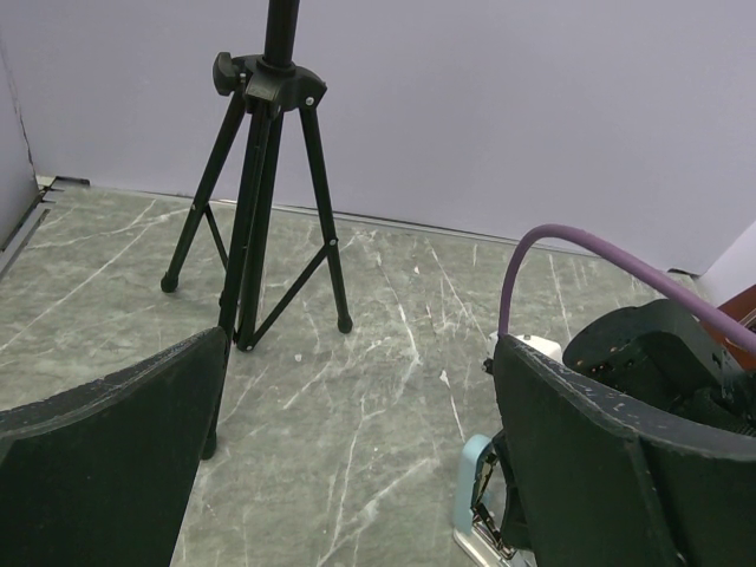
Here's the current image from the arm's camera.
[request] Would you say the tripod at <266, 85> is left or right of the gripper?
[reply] Left
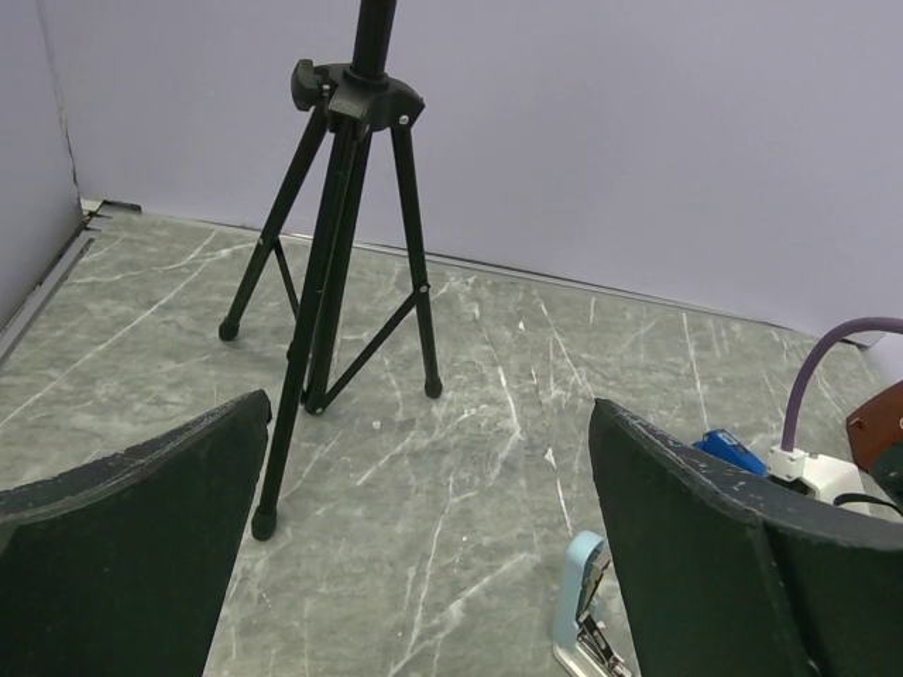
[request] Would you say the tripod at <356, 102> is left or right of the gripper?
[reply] Left
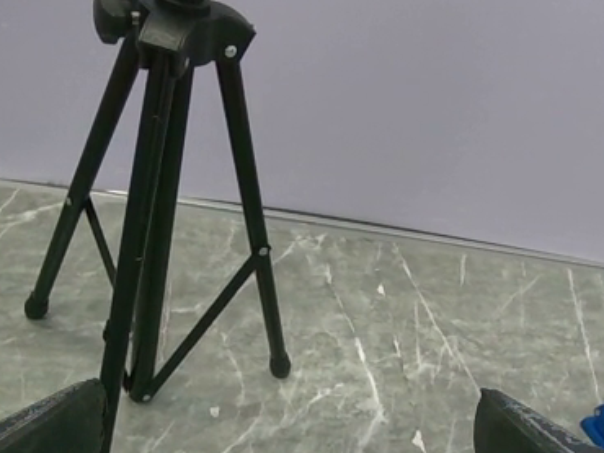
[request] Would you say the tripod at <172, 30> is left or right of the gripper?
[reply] Left
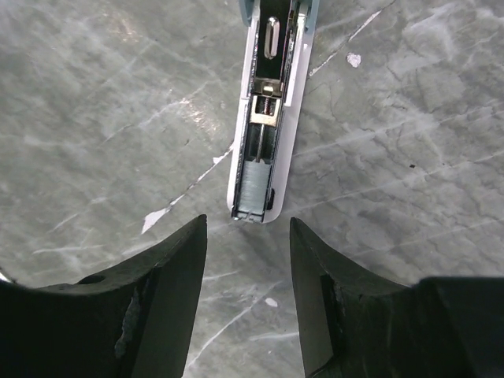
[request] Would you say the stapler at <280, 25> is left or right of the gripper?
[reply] Right
